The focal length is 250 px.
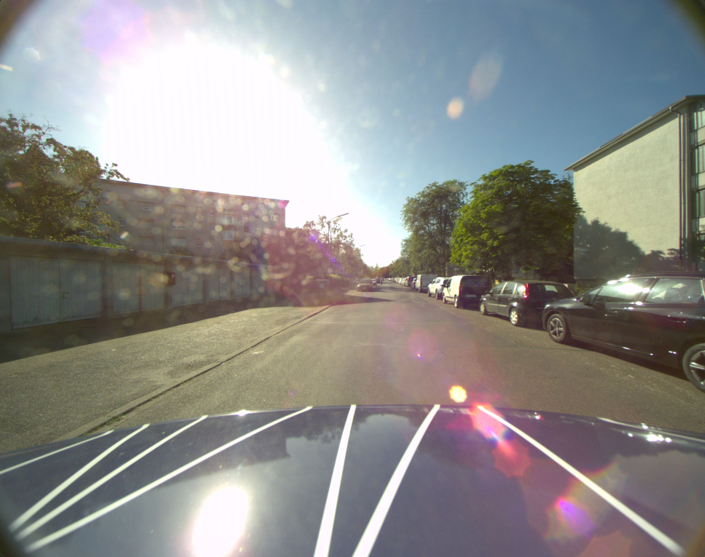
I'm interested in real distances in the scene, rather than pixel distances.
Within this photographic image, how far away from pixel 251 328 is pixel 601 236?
28581 millimetres

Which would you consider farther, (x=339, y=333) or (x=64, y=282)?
(x=64, y=282)

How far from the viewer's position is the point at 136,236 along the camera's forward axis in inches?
1472

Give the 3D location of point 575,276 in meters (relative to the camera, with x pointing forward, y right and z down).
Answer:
(24.32, 21.75, -0.50)

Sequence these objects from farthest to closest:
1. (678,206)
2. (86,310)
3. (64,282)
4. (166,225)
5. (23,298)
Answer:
(166,225)
(678,206)
(86,310)
(64,282)
(23,298)

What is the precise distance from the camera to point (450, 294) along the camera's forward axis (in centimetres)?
1395

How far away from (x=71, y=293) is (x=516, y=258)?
24.5 metres

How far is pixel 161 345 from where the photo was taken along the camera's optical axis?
6.49 m

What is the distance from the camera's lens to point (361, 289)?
29697mm

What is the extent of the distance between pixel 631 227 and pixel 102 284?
1287 inches

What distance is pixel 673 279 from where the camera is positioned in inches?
635

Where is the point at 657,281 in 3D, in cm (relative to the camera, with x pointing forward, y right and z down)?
(1716, 2103, 0)

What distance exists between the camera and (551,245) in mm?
18836

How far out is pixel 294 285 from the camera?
1070 inches

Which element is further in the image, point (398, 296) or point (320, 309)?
point (398, 296)

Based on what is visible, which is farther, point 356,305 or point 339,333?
point 356,305

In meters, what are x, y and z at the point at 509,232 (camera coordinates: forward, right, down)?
(18.56, 11.67, -3.63)

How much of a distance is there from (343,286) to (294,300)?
21.9 meters

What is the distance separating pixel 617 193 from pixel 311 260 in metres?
51.8

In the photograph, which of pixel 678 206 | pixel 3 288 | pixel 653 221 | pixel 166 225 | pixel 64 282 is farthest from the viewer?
pixel 166 225

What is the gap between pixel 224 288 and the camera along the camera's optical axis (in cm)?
1778

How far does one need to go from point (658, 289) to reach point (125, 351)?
1043 cm

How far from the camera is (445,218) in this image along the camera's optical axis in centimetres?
5028
